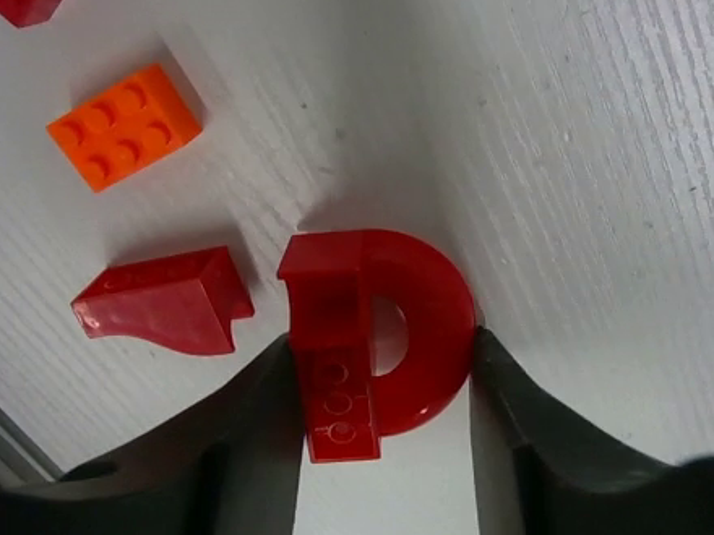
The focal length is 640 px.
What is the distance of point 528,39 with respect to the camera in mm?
115

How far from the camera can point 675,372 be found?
5.69 inches

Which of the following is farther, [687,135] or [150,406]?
[150,406]

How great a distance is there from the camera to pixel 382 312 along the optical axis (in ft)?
0.469

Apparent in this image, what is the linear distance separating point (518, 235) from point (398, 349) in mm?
38

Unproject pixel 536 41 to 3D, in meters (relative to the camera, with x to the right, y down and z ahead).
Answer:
(0.033, -0.042, 0.115)

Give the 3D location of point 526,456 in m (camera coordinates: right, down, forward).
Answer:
(0.020, 0.023, 0.075)

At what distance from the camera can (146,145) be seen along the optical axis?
127 millimetres

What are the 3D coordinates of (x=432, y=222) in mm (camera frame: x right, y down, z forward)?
(16, -10, 136)

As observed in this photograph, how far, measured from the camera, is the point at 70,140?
0.129 meters

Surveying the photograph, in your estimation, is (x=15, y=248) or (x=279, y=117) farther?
(x=15, y=248)

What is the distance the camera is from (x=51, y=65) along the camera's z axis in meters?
0.133

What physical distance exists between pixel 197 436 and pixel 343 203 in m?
0.063

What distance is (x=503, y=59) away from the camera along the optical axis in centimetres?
11.7

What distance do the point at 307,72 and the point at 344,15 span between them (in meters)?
0.013

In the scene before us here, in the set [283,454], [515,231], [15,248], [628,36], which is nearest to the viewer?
[283,454]

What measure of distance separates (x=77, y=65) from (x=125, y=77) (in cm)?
1.0

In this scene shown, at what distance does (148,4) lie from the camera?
0.124 metres

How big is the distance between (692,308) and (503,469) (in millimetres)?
87

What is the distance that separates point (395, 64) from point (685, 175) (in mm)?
61

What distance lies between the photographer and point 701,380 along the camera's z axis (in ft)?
0.473

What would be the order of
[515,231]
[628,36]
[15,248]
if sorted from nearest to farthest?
[628,36]
[515,231]
[15,248]

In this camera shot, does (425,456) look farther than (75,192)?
Yes
